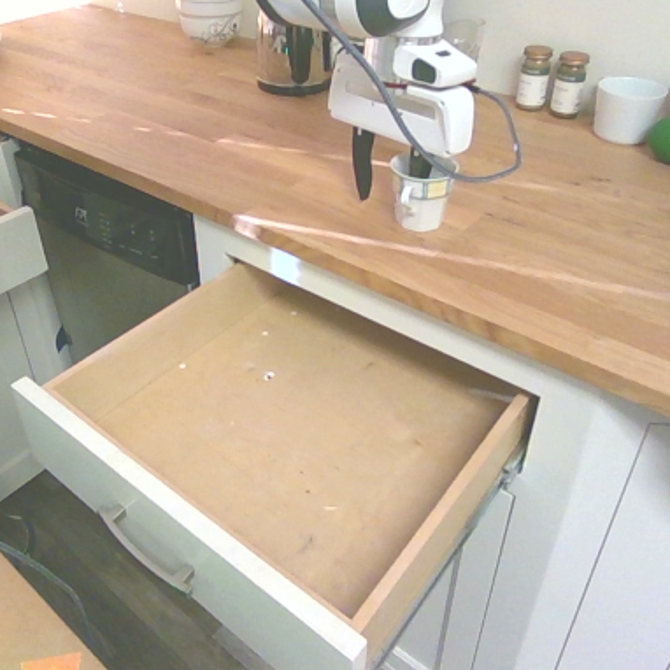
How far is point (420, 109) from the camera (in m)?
0.774
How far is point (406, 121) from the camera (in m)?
0.791
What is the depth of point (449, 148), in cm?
75.5
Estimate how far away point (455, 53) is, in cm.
75.6
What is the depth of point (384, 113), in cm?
81.2
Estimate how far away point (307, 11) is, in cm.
69.8
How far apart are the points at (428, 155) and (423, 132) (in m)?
0.029
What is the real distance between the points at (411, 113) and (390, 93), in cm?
3.9
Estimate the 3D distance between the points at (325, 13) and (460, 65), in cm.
16.1
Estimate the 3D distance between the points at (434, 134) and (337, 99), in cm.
15.4
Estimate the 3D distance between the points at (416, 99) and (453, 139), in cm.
6.6
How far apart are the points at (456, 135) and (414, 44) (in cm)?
10.9
